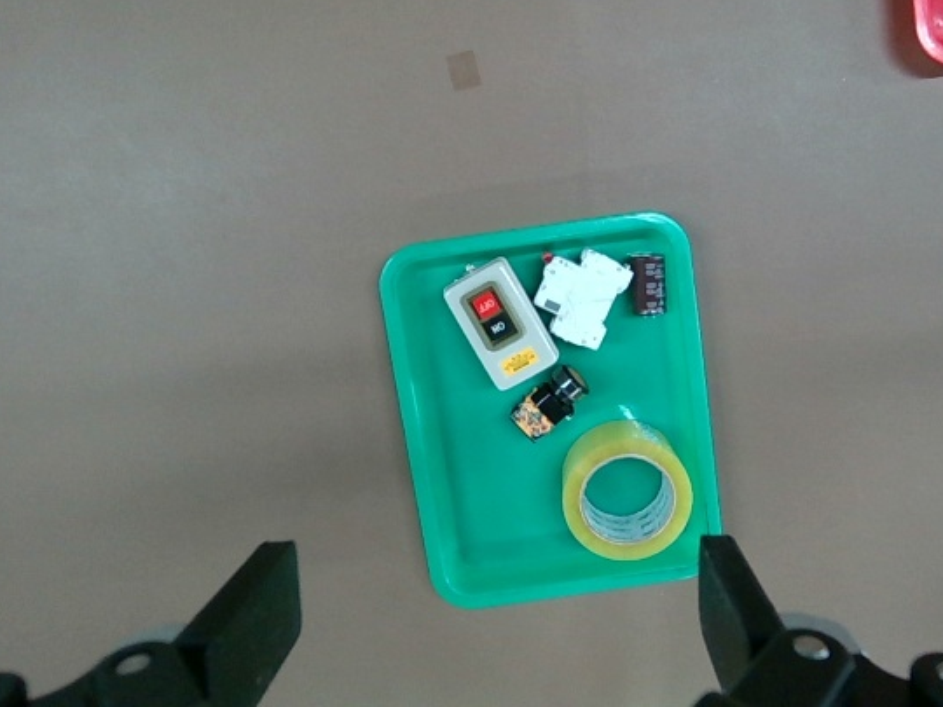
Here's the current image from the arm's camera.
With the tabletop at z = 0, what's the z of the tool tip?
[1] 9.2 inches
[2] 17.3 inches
[2]
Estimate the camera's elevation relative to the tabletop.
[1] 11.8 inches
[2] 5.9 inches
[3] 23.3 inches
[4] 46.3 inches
[3]
